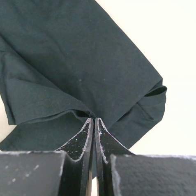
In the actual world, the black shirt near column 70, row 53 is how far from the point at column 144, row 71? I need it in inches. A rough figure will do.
7in
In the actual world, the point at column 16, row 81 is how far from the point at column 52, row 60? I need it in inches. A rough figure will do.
3in
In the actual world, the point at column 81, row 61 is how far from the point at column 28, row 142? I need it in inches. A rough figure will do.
8in
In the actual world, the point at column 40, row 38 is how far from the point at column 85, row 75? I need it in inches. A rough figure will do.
5in
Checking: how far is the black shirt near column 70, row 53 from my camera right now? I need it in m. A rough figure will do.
0.34m
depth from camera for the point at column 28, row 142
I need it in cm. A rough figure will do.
33cm
